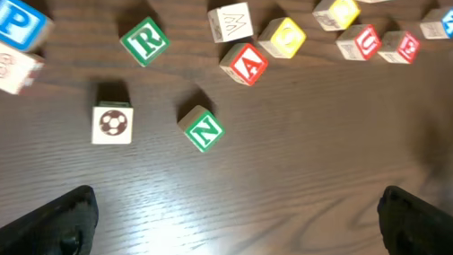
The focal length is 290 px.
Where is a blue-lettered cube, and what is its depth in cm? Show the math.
Pixel: (14, 22)
Edge pixels: (6, 42), (27, 5)
Apparent size = sqrt((27 - 6)**2 + (42 - 5)**2) = 43 px
Real size ~ 2.9 cm
Distance from the camera = focal length * real size / apparent size = 290 * 2.9 / 43 = 19.6 cm
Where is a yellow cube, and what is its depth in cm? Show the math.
Pixel: (282, 38)
Edge pixels: (268, 25), (296, 50)
Apparent size = sqrt((296 - 268)**2 + (50 - 25)**2) = 38 px
Real size ~ 3.8 cm
Distance from the camera = focal length * real size / apparent size = 290 * 3.8 / 38 = 29.0 cm
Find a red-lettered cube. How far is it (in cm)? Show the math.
Pixel: (244, 63)
Edge pixels: (230, 50), (259, 77)
Apparent size = sqrt((259 - 230)**2 + (77 - 50)**2) = 40 px
Real size ~ 3.8 cm
Distance from the camera = focal length * real size / apparent size = 290 * 3.8 / 40 = 27.6 cm
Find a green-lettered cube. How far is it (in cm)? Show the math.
Pixel: (144, 41)
Edge pixels: (131, 54), (160, 30)
Apparent size = sqrt((160 - 131)**2 + (54 - 30)**2) = 38 px
Real size ~ 3.0 cm
Distance from the camera = focal length * real size / apparent size = 290 * 3.0 / 38 = 22.9 cm
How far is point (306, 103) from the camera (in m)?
0.342
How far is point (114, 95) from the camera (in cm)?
26.0
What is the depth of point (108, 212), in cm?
27.4
